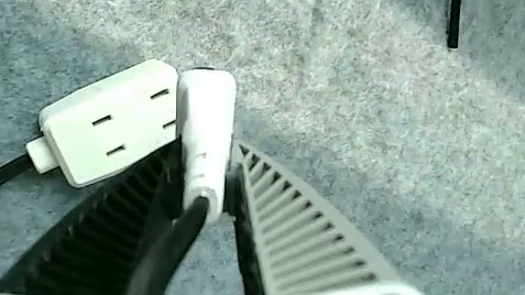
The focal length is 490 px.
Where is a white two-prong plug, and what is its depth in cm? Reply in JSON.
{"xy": [206, 121], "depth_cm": 12.1}
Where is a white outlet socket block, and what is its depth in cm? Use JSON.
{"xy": [112, 121], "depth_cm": 17.3}
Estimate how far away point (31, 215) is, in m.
0.180
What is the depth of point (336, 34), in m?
0.237
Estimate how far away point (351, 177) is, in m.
0.254
